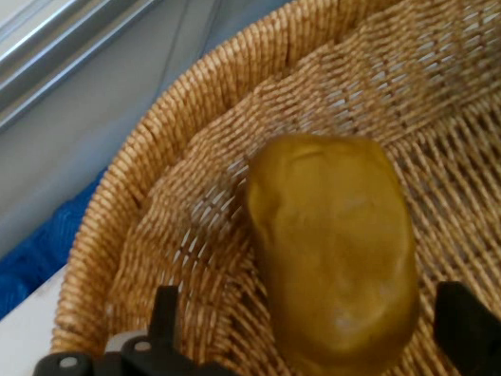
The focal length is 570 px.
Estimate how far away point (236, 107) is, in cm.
20.5
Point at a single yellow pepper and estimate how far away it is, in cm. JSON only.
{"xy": [332, 271], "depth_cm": 18.1}
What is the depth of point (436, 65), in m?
0.229
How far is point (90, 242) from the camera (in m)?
0.184
